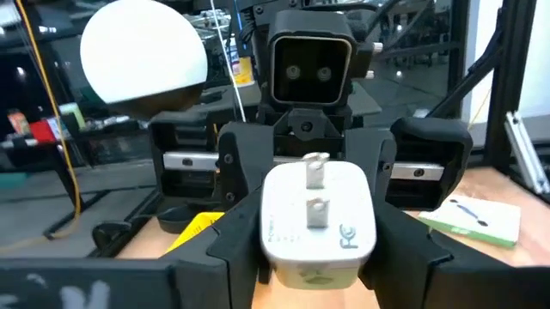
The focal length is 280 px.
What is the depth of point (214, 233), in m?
0.07
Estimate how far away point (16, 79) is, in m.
3.17
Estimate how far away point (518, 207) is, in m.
0.44
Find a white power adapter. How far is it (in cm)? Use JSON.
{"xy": [318, 227], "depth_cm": 8.0}
